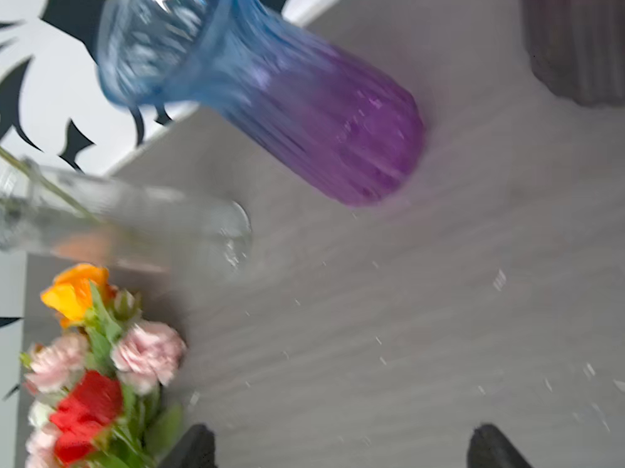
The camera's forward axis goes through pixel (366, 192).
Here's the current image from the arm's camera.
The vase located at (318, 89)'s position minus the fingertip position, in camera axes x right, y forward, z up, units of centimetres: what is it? (-1.8, 15.8, 11.4)
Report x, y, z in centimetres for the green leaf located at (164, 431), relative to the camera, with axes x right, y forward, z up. (-19.9, 45.2, -22.9)
